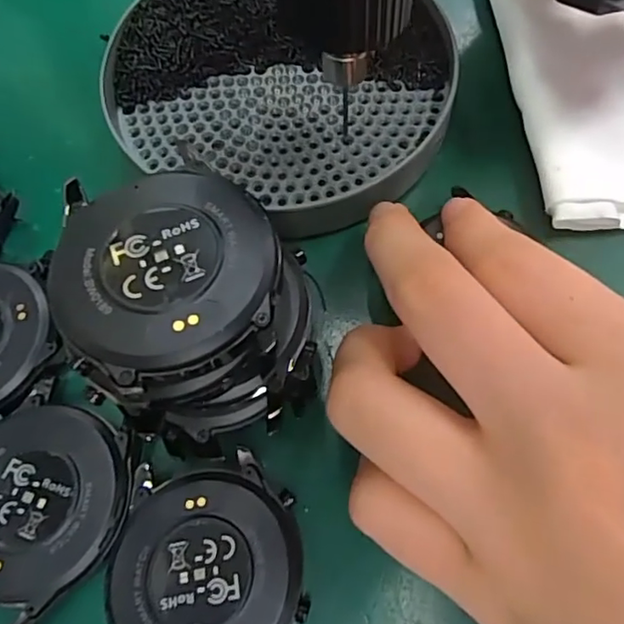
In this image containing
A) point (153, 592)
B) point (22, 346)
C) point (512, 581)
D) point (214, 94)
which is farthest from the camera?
point (214, 94)

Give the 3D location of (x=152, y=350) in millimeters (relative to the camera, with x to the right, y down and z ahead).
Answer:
(-28, 6, 108)

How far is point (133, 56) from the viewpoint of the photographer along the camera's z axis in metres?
0.191

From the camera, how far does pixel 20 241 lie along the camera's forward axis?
186 mm

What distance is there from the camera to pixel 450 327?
112mm

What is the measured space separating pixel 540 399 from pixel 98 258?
88mm

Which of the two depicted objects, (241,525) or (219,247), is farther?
(241,525)

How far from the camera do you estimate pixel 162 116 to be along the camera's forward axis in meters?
0.190

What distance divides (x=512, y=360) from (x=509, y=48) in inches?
5.25

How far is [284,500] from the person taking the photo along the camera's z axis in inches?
5.85

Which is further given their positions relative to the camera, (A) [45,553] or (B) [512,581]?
(A) [45,553]

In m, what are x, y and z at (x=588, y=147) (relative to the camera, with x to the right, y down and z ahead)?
(0.087, -0.052, 0.169)

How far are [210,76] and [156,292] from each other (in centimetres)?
11.2

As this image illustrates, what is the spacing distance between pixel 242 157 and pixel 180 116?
28 millimetres

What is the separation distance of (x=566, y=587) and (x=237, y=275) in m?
0.080

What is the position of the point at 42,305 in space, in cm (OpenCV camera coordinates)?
(-7.5, -0.3, 16.9)

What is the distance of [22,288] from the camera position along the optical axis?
0.170 meters

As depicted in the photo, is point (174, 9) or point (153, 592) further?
point (174, 9)

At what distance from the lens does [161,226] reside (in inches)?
4.63

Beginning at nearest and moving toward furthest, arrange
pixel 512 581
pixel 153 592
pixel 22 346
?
pixel 512 581 < pixel 153 592 < pixel 22 346

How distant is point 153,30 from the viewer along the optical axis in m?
0.192

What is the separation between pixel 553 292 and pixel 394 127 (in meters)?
0.093

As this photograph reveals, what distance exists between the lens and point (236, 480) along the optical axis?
0.148 meters
